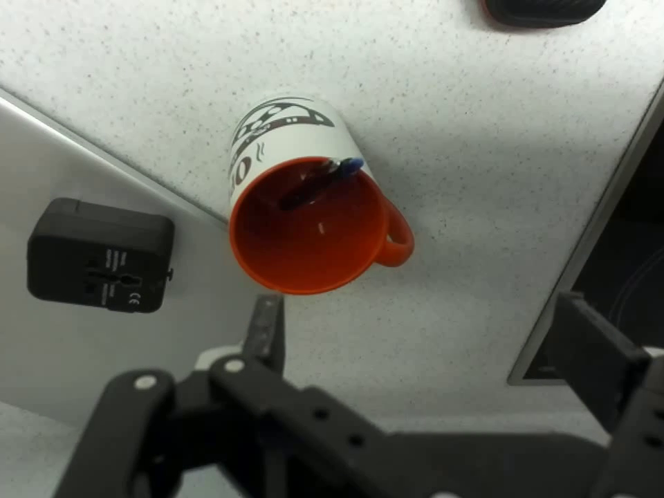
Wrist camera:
Between the marker at (312, 189) and the black block at (100, 256), the distance is 5.0 inches.
Between the surface at (639, 135) and the surface at (570, 382), the distance is 11.6 inches.
Between the surface at (405, 164) and the surface at (126, 38), the distance is 7.5 inches.
